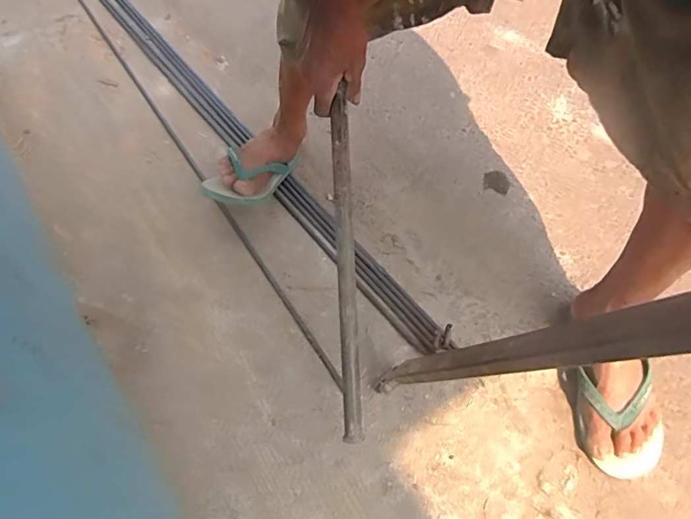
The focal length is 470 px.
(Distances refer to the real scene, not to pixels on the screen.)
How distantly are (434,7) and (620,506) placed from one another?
696 millimetres

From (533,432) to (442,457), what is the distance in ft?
0.443

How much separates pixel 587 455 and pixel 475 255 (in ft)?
1.128

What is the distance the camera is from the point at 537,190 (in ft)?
2.872

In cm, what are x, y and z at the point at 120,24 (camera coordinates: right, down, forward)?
(-58.5, -61.2, 122.2)

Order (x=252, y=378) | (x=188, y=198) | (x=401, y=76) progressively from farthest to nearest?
1. (x=401, y=76)
2. (x=188, y=198)
3. (x=252, y=378)

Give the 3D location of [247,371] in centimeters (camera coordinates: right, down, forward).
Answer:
(-14.9, 17.1, 71.6)

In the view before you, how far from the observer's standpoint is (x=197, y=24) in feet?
4.072

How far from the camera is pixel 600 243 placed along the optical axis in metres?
0.807

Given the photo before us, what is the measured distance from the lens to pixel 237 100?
106.9 cm

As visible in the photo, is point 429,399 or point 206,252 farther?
point 206,252

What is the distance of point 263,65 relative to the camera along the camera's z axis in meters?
1.095

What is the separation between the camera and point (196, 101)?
107.3cm

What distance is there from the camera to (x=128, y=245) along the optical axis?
2.774ft

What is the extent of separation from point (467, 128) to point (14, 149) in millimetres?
933

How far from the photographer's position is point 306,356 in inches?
28.56

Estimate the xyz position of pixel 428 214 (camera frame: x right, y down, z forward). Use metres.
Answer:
(0.152, -0.082, 0.861)

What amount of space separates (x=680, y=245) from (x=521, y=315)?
0.270m

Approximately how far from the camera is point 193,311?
77.7 cm

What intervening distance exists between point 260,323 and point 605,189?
2.208ft

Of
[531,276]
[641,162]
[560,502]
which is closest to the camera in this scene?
[641,162]

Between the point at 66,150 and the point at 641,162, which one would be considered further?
the point at 66,150
